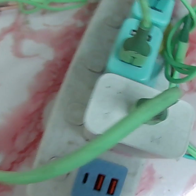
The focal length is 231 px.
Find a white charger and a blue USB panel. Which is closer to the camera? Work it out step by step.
White charger: at (110, 104), depth ~ 11.0 cm
Blue USB panel: at (99, 183), depth ~ 15.7 cm
Compare the depths: 11.0 < 15.7
Closer to the camera: white charger
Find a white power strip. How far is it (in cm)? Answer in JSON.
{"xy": [59, 127], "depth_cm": 15.9}
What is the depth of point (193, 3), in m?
0.232
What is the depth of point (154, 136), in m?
0.112
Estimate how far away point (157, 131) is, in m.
0.112
